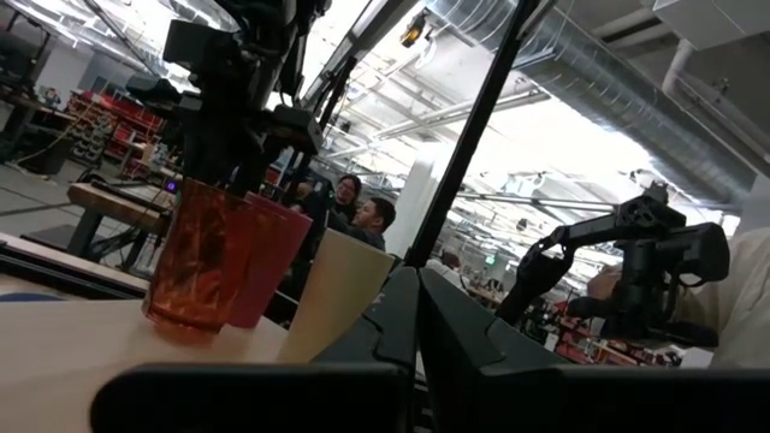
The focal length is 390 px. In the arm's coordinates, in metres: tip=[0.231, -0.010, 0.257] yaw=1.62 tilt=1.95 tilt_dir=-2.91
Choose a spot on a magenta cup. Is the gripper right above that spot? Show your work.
Magenta cup: pixel (277, 241)
Going straight down, the gripper lands: below the picture
Gap right in the picture ≈ -0.121 m
Gap up in the picture ≈ 0.283 m
Picture right, in the arm's axes = (cos(yaw), sin(yaw)) = (cos(1.62), sin(1.62)) = (-0.049, 0.999)
Picture up, in the arm's axes = (-sin(yaw), cos(yaw)) = (-0.999, -0.049)
Move = gap right · picture right + gap up · picture up = -0.121 · (-0.049, 0.999) + 0.283 · (-0.999, -0.049) = (-0.277, -0.135) m
Goal = tip + move = (0.231, -0.010) + (-0.277, -0.135) = (-0.046, -0.145) m
Length of the move = √((-0.277)² + (-0.135)²) = 0.308 m
Lined up (within 0.02 m)? 0.308 ≥ 0.02, so no
